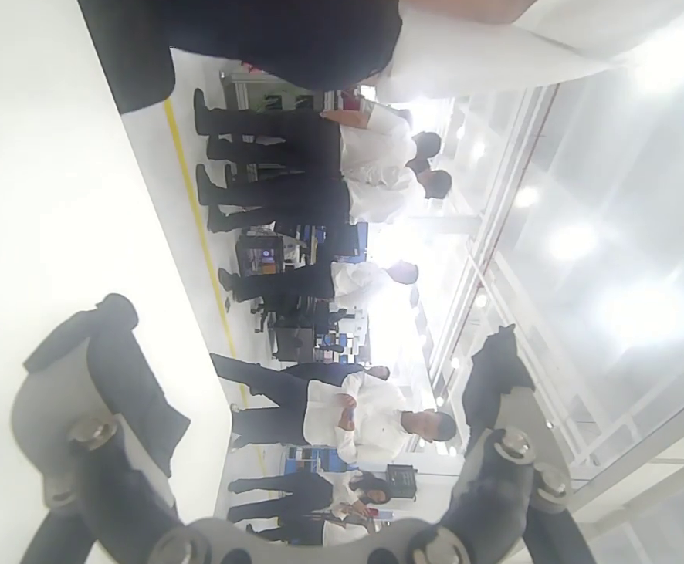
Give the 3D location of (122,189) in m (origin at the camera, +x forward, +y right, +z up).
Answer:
(0.446, -0.288, 0.117)

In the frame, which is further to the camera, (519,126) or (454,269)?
(454,269)

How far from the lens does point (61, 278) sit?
334mm

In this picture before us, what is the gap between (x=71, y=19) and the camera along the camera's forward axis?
1.216ft

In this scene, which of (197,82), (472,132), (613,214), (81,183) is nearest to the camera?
(81,183)

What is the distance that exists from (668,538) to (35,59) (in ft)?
18.835

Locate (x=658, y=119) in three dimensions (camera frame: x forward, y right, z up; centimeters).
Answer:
(362.7, 291.0, 144.7)

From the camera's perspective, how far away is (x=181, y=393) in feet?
1.983

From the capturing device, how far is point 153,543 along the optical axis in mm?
56

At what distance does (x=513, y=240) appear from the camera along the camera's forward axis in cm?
555.3

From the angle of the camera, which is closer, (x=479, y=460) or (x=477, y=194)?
(x=479, y=460)

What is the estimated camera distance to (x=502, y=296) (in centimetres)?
561.5

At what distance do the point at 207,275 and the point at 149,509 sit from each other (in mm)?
2677

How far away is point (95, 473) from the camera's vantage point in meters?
0.062

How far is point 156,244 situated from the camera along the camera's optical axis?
20.85 inches

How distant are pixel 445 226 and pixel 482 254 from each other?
76.0 cm

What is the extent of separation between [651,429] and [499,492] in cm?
494.7

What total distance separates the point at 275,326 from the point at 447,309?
355.2cm

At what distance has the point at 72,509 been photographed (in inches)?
2.63

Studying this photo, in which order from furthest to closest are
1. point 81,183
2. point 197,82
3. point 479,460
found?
point 197,82 → point 81,183 → point 479,460

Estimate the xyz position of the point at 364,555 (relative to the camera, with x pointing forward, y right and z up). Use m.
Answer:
(0.057, 0.004, -0.050)

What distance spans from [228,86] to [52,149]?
3.117 meters

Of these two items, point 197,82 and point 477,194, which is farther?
point 477,194
